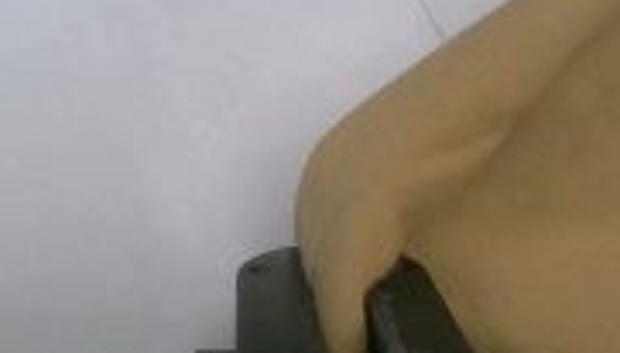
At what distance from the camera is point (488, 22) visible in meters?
0.112

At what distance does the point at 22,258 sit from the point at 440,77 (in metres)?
0.083

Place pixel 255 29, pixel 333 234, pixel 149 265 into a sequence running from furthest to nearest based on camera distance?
pixel 255 29
pixel 149 265
pixel 333 234

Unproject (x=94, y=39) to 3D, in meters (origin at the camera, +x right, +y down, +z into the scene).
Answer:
(-0.045, -0.028, 0.157)

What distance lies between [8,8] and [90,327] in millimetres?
76

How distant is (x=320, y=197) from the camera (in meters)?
0.104

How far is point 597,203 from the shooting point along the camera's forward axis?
106 mm

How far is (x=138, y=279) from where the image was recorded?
0.432ft

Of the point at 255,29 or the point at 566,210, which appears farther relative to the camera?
the point at 255,29

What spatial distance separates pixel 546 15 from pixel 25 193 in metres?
0.097

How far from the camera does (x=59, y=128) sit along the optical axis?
0.147 m

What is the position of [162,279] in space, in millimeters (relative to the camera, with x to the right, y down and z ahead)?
(-27, 19, 131)

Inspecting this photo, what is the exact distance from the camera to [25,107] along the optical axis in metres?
0.150

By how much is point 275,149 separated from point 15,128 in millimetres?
53

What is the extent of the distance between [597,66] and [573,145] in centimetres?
1.2

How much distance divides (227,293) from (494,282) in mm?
49

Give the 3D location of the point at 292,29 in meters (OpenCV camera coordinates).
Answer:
(-0.004, -0.029, 0.154)

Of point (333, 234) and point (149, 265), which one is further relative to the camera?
point (149, 265)

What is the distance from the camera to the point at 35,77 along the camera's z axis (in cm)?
15.3

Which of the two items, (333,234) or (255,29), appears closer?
(333,234)

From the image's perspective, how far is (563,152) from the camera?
0.108 m

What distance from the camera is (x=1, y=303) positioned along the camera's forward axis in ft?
0.431

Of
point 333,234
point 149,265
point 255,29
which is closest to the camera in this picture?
point 333,234
